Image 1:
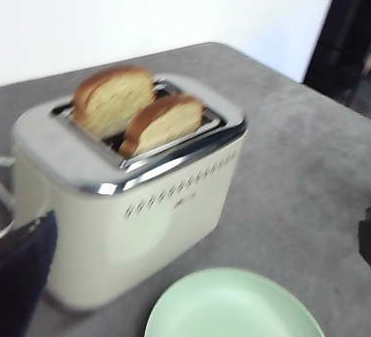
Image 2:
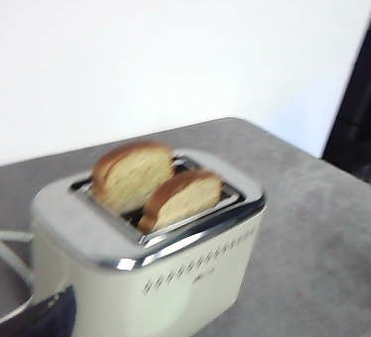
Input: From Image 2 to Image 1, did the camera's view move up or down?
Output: Down
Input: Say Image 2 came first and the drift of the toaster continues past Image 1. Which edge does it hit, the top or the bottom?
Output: The top
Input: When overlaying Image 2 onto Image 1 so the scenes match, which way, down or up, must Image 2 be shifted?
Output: Up
